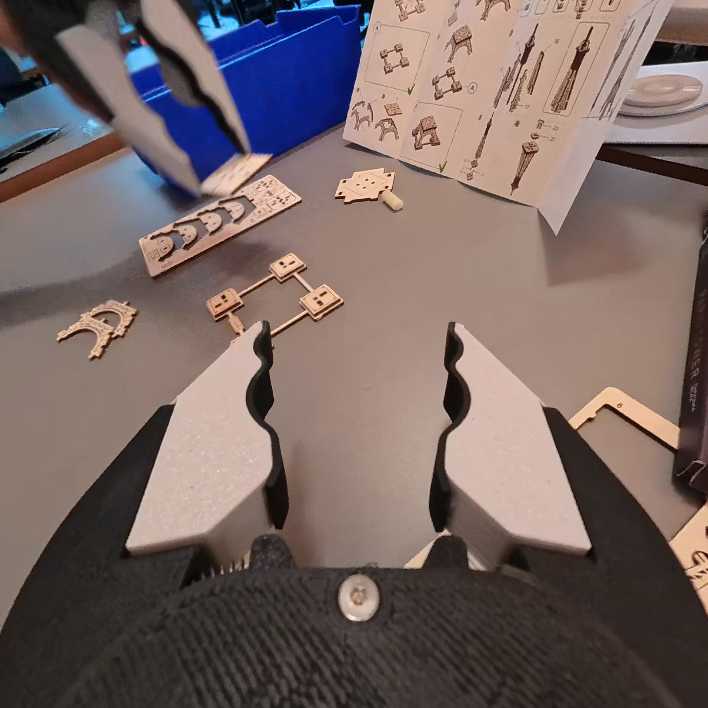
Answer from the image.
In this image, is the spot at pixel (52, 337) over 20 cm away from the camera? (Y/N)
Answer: Y
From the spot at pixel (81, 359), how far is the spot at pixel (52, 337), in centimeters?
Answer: Close to 5.9 cm.
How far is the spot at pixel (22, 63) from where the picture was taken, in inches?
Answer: Depth: 86.2 in.
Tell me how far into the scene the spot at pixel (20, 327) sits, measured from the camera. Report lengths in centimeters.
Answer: Close to 33.5 cm.
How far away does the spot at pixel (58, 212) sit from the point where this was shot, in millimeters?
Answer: It's roughly 505 mm from the lens.
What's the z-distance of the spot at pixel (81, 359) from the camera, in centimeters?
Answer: Somewhere near 28.2 cm.
